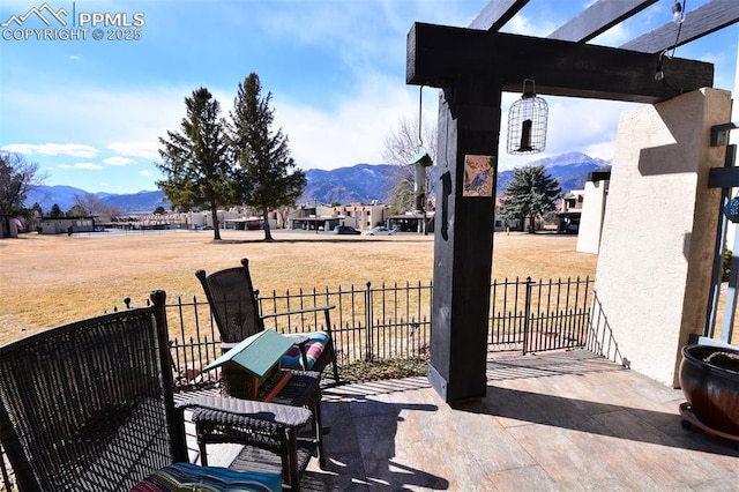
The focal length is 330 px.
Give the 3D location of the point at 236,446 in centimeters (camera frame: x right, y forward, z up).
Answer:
(-96, 239, -144)

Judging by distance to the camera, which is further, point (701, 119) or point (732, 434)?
point (701, 119)

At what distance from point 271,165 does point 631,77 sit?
23.1 metres

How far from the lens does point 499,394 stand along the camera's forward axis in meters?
3.02

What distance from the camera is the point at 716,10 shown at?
2621 mm

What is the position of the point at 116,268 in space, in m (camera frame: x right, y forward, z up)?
(-9.50, 12.46, -0.84)

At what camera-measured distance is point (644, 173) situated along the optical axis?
3.29 metres

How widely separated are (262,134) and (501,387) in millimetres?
23824

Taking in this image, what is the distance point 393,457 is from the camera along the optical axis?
7.41 ft

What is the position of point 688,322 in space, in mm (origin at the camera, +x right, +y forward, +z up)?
(2887, 3008, -694)

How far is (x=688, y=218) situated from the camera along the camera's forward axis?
291 centimetres

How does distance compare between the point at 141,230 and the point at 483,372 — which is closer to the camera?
the point at 483,372

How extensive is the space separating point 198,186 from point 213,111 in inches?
208

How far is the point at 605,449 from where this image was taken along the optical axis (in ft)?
7.56

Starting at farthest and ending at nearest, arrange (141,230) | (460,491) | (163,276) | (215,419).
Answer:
(141,230) > (163,276) > (460,491) > (215,419)

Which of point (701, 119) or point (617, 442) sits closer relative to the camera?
point (617, 442)

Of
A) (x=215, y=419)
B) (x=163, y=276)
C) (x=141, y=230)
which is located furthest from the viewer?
(x=141, y=230)

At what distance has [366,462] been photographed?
2.22 meters

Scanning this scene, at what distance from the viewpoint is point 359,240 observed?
2483 cm

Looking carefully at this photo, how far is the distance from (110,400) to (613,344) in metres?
4.42

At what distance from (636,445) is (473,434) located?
3.66 ft

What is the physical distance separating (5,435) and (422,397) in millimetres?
2624

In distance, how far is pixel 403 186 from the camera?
3111cm
